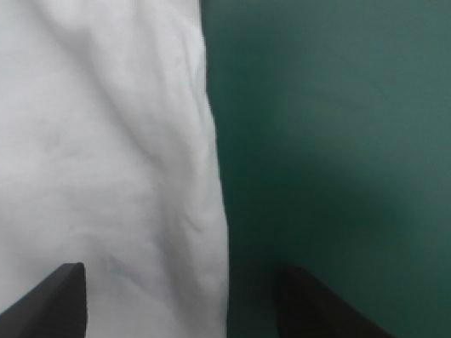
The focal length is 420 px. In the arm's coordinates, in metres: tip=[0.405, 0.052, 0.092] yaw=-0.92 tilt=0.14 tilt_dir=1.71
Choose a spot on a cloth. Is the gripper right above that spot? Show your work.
Cloth: at (60, 129)
Going straight down, the gripper lands at: (184, 283)
Offset right in the picture ≈ -0.036 m
Offset up in the picture ≈ 0.046 m
Picture right, in the arm's axes = (cos(yaw), sin(yaw)) = (cos(-0.92), sin(-0.92)) = (0.606, -0.796)
Picture up, in the arm's axes = (-sin(yaw), cos(yaw)) = (0.796, 0.606)
Move = offset right × picture right + offset up × picture up = -0.036 × (0.606, -0.796) + 0.046 × (0.796, 0.606) = (0.015, 0.057) m
Target = tip + move = (0.405, 0.052) + (0.015, 0.057) = (0.420, 0.109) m
Distance to move = √(0.015² + 0.057²) = 0.059 m
Lined up (within 0.02 m)? 0.059 ≥ 0.02, so no
